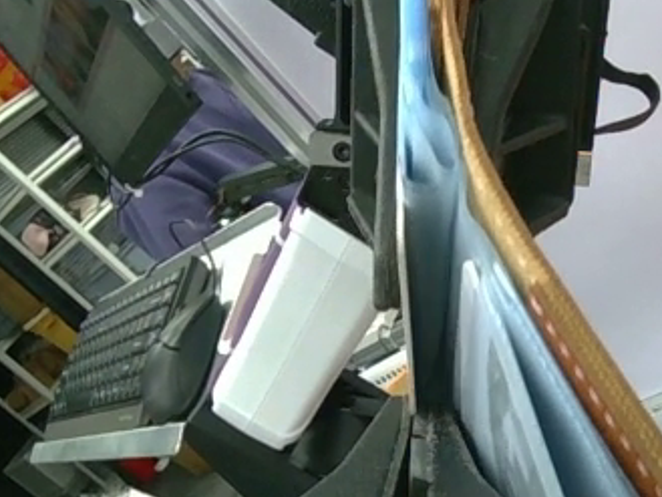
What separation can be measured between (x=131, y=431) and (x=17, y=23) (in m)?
0.354

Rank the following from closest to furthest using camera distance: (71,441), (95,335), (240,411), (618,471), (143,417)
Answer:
1. (618,471)
2. (240,411)
3. (143,417)
4. (71,441)
5. (95,335)

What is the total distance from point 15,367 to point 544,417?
4.682 m

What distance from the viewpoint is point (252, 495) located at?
1.675 ft

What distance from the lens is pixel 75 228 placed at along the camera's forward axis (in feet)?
14.111

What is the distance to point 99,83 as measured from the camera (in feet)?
2.329

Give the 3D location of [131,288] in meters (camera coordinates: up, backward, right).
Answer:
(-0.039, -0.842, -0.182)

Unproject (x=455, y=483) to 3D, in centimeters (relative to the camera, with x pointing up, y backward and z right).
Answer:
(-2.8, -10.0, 1.5)

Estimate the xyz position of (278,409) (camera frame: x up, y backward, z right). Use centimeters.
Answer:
(-8.8, -47.4, -2.7)

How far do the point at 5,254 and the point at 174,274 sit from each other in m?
3.941

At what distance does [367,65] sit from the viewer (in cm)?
22.7

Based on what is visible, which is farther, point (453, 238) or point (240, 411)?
point (240, 411)

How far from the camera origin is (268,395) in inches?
18.45

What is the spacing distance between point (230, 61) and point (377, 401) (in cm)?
33.7

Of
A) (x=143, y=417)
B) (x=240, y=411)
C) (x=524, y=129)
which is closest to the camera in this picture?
(x=524, y=129)

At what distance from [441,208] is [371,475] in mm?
48

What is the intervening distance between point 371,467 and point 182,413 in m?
0.515

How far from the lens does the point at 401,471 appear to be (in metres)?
0.106

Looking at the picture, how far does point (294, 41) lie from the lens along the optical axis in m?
0.726

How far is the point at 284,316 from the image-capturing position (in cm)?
43.8

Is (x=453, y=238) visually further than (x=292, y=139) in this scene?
No

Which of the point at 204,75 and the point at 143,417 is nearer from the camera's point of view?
the point at 143,417

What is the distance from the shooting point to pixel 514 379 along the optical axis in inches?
4.39
